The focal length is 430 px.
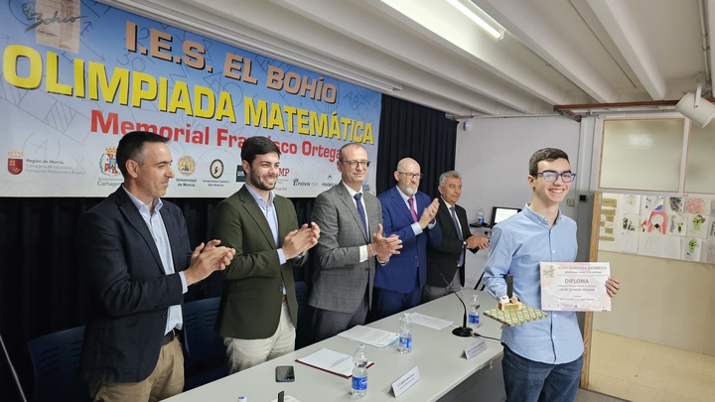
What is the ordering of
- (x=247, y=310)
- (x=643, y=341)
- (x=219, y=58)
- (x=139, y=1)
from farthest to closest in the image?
(x=643, y=341) > (x=219, y=58) > (x=139, y=1) > (x=247, y=310)

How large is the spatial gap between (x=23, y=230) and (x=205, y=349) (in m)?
1.26

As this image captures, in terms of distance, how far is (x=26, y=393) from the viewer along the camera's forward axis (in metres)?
2.58

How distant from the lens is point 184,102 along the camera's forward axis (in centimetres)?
305

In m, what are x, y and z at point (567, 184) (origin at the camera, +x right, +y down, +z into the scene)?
(0.87, -0.07, 1.78)

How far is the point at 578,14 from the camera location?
9.45ft

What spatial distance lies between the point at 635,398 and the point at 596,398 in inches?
12.6

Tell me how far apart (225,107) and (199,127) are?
28cm

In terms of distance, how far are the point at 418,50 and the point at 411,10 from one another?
0.96 metres

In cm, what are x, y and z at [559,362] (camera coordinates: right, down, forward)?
(83, 66, 175)

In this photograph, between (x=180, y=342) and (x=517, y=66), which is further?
(x=517, y=66)

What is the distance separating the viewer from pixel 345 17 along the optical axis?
282 cm

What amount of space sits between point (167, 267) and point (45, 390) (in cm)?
84

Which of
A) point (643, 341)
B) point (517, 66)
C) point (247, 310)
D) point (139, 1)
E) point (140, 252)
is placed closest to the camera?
point (140, 252)

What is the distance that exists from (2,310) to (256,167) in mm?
1737

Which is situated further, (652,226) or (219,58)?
(652,226)

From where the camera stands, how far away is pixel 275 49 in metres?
3.29

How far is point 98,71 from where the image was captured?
2.57 meters

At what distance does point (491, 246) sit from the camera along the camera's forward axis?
74.8 inches

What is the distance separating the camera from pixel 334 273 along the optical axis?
2.50 meters

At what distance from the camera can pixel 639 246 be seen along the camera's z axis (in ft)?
14.1

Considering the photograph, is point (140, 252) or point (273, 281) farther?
point (273, 281)

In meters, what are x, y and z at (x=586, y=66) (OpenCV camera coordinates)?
(2.12, -1.25, 3.96)
